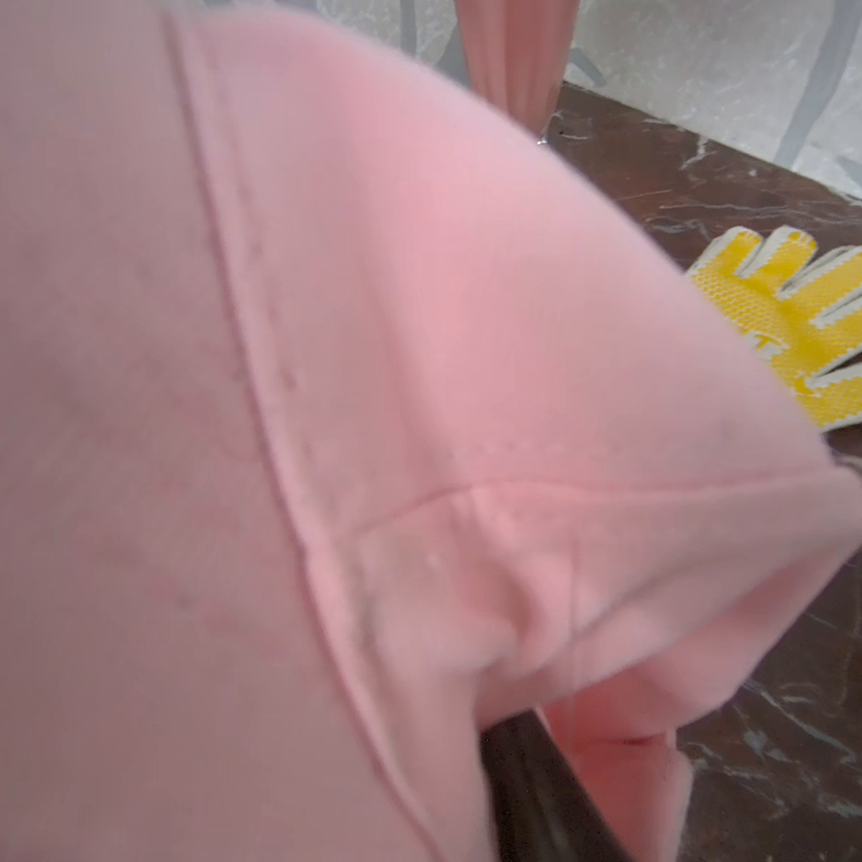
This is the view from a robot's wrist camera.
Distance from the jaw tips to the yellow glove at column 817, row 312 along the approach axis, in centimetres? 25.2 cm
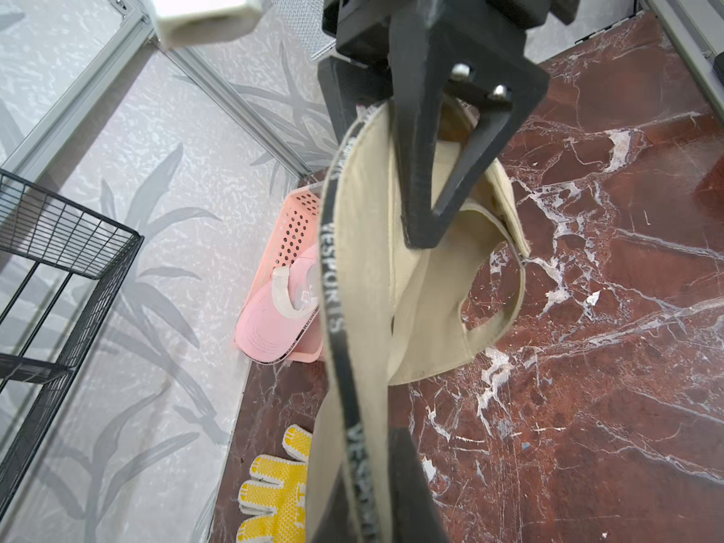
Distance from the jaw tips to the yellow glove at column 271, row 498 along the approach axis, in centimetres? 17.6 cm
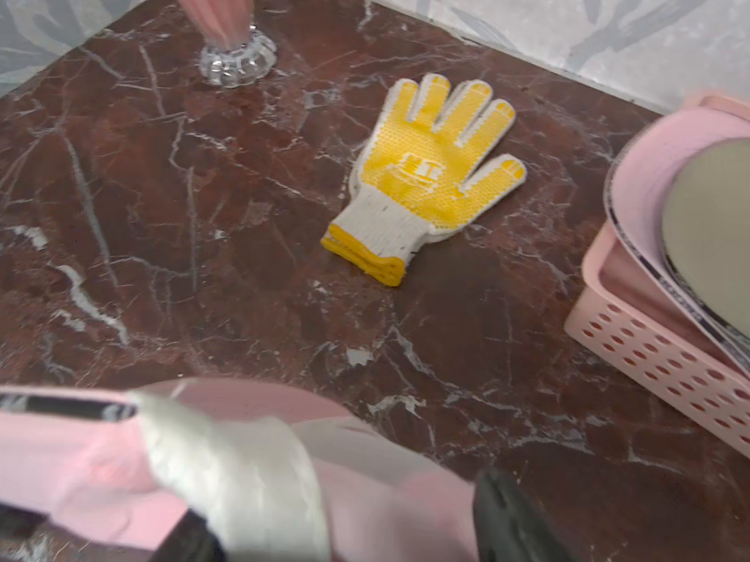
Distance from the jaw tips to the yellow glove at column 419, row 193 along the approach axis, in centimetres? 30.7 cm
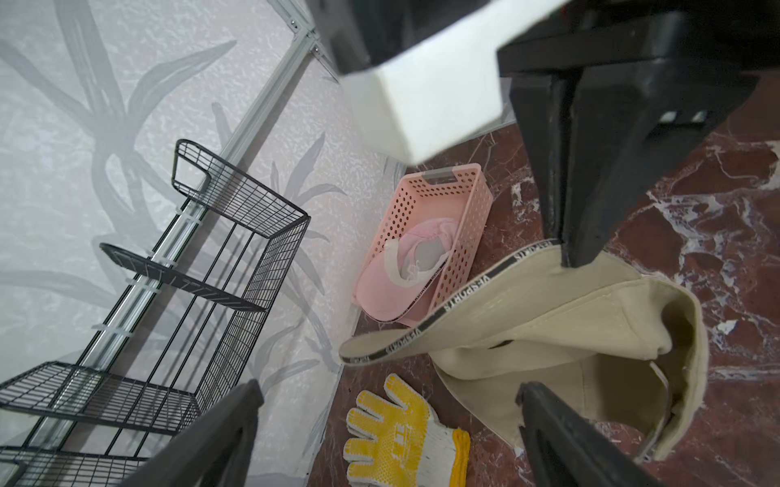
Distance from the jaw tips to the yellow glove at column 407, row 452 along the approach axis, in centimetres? 17.0 cm
